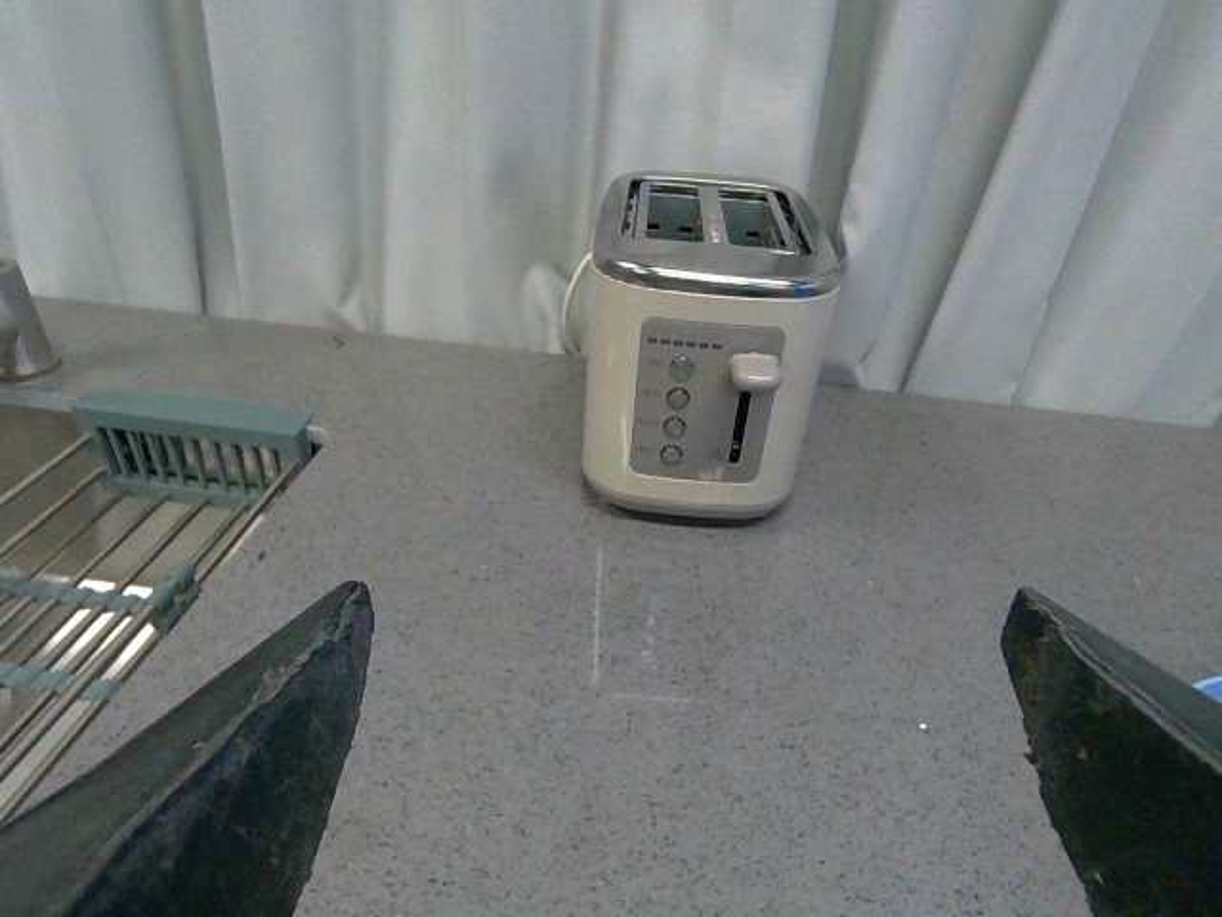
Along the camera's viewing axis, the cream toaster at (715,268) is 43.3 cm out.
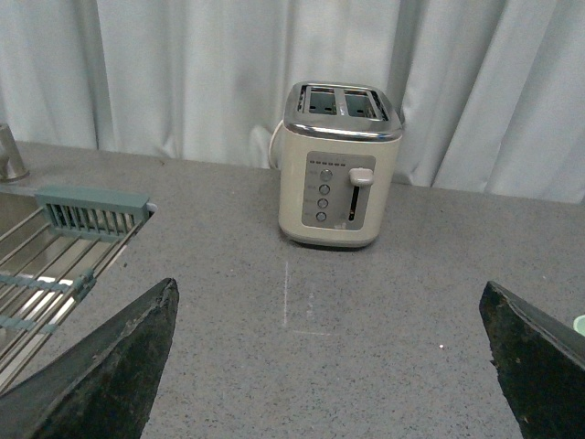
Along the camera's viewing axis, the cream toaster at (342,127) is 43.6 cm out.
